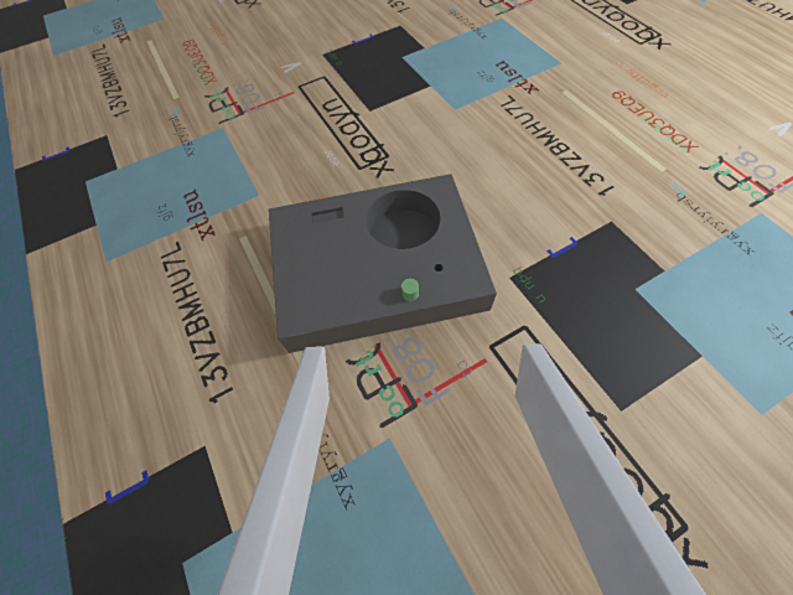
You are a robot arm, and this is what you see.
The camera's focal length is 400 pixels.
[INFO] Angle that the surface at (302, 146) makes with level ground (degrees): 0 degrees
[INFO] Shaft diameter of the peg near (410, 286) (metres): 0.01 meters
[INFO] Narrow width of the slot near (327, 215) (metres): 0.01 meters
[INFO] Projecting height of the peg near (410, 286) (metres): 0.01 meters
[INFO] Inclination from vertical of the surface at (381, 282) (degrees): 90 degrees
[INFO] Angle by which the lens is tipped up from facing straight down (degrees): 28 degrees
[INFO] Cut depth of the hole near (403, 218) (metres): 0.02 meters
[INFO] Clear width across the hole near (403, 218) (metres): 0.05 meters
